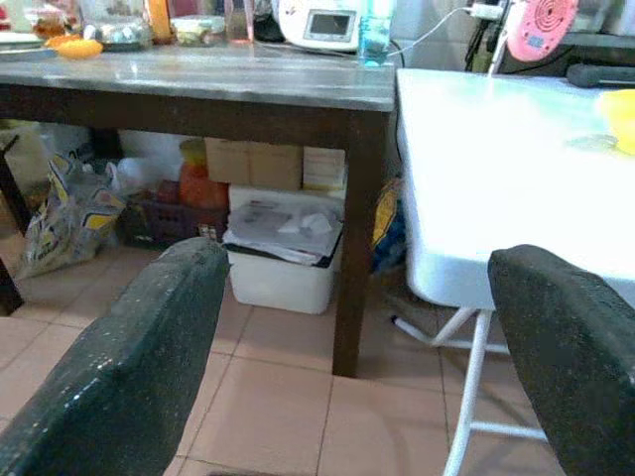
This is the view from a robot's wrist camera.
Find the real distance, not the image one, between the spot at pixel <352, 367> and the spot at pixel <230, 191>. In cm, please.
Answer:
The distance is about 63.6 centimeters.
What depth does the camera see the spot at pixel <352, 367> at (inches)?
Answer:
The depth is 38.9 inches.
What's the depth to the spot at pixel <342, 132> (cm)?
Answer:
67.5 centimeters or so.
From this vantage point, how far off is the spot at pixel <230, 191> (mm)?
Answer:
1257 millimeters from the camera.
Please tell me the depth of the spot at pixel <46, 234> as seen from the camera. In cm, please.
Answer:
The spot at pixel <46, 234> sits about 121.6 centimeters away.
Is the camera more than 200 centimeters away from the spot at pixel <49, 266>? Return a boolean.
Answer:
false
